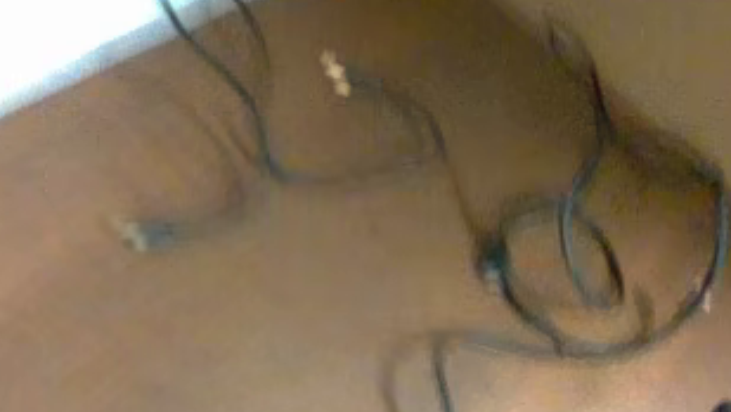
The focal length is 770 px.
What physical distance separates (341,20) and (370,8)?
42 millimetres

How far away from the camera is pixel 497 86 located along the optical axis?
780 millimetres

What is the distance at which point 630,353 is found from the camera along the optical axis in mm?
654

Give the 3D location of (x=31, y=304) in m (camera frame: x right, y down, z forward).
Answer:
(-0.229, 0.067, 0.524)

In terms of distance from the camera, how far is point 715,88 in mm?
761

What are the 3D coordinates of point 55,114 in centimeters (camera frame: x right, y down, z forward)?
(-25.0, -7.4, 60.9)

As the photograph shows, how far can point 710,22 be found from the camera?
0.729 meters

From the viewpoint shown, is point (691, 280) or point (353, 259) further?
point (691, 280)

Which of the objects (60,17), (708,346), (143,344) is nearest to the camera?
(143,344)

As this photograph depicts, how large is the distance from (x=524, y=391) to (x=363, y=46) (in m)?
0.359

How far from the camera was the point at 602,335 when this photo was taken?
2.151 ft

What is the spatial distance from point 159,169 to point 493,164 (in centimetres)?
30.4

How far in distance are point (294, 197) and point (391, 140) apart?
11.6 centimetres

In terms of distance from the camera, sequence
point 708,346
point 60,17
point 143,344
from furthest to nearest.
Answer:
point 708,346
point 60,17
point 143,344

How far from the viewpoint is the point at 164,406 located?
1.692 ft

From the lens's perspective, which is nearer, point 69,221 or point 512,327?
point 69,221

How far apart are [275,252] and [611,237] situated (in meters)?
0.319

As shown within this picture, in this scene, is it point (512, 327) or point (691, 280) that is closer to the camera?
point (512, 327)

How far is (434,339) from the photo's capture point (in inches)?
23.72

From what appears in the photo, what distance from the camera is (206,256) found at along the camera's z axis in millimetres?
582

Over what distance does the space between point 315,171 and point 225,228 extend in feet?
0.321

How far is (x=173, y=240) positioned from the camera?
0.581 m

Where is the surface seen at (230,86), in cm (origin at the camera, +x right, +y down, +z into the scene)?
(-12.0, -10.7, 67.7)
